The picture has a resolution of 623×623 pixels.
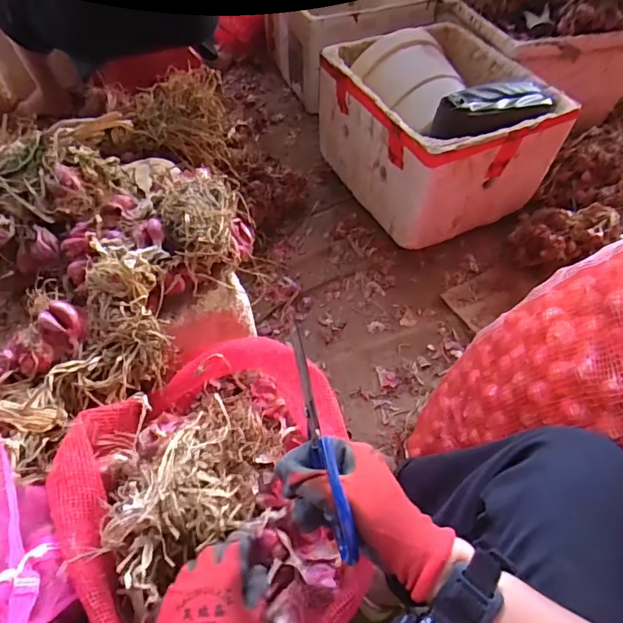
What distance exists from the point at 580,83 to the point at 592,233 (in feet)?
1.648

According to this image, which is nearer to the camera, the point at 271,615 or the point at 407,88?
the point at 271,615

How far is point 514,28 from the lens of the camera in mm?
1254

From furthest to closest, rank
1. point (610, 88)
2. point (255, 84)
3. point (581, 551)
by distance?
point (255, 84) > point (610, 88) > point (581, 551)

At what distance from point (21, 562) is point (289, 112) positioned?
5.118 ft

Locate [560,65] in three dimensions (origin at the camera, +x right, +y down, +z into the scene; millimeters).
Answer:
(658, -652, 1255)

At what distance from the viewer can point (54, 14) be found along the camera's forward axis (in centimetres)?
123.7

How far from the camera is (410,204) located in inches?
42.73

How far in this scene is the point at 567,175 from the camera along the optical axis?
4.518ft

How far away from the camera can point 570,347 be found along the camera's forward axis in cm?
48.6

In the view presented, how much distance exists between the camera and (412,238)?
3.761 ft

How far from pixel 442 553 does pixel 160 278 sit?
445mm

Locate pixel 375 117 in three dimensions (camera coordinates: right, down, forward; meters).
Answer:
(0.143, -0.432, 1.053)

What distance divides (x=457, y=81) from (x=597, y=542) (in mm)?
1106

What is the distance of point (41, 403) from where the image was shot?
52.1cm

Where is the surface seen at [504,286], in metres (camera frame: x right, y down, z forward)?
(0.462, -0.059, 1.137)

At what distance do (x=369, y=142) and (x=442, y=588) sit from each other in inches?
40.00

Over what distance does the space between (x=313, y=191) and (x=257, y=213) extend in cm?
29.4

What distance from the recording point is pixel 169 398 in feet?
1.885

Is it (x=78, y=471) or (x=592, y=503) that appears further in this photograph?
(x=78, y=471)

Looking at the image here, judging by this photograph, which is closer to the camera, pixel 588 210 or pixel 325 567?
pixel 325 567

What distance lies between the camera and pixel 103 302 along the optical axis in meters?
0.573

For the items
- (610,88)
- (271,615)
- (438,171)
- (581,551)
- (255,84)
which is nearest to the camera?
(581,551)
